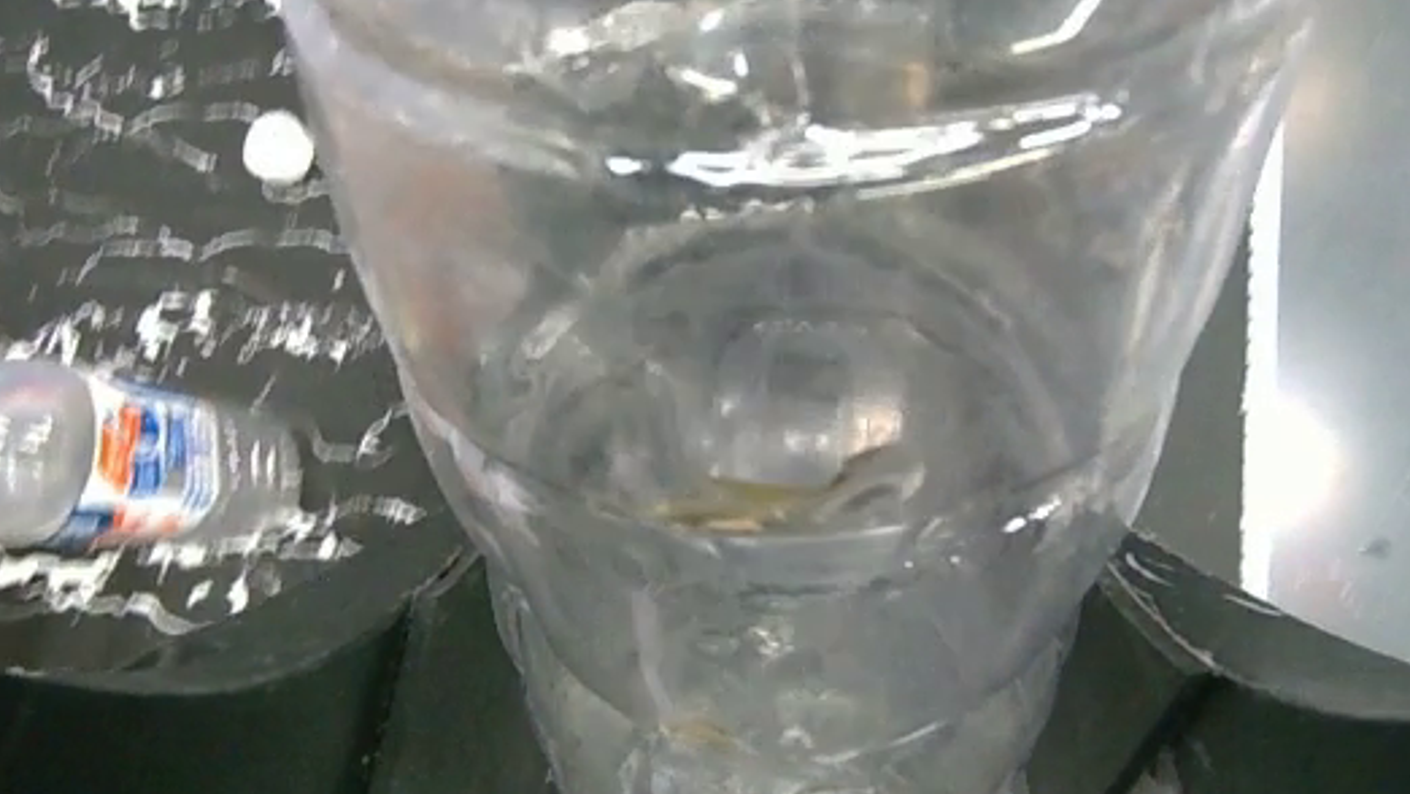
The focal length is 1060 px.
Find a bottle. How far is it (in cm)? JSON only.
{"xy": [63, 457], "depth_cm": 37.0}
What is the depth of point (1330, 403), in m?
0.480
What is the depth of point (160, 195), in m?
0.558
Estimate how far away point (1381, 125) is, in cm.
50.7
